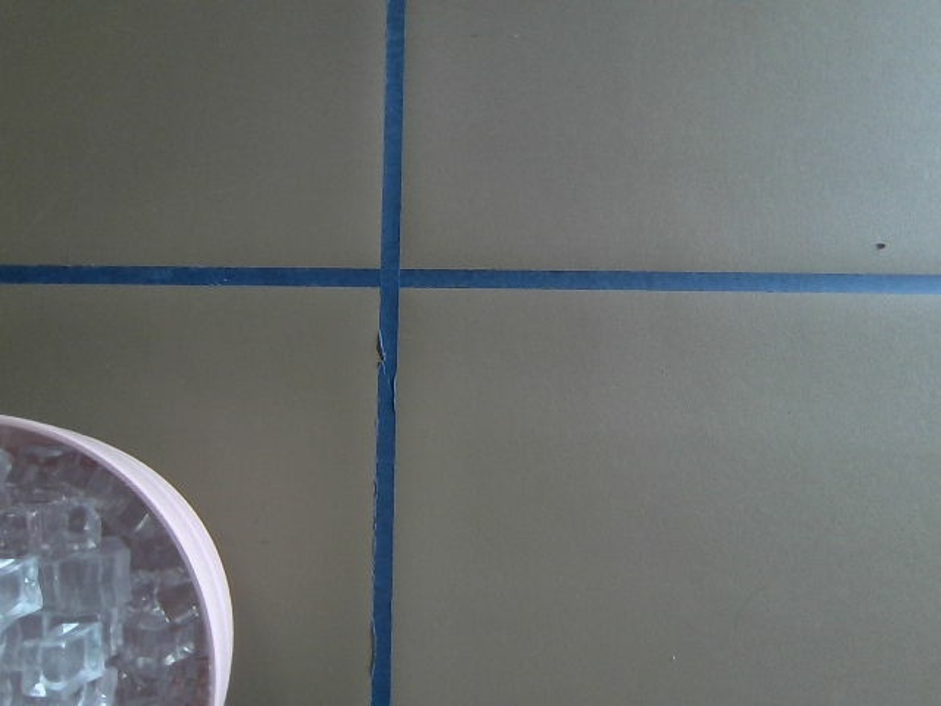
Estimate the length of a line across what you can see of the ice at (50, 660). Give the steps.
Physical size ≈ 3.4 cm
Edges: (22, 660), (103, 660)
Size in pixels = 103 - 22 = 81 px
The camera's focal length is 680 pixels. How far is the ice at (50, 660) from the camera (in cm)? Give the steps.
Distance from the camera = focal length * physical size / size in pixels = 680 * 3.4 / 81 = 28.5 cm
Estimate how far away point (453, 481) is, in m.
0.358
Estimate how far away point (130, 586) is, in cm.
30.1
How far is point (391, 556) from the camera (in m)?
0.356
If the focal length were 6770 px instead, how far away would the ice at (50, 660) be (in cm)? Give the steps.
Distance from the camera = focal length * physical size / size in pixels = 6770 * 3.4 / 81 = 284.2 cm
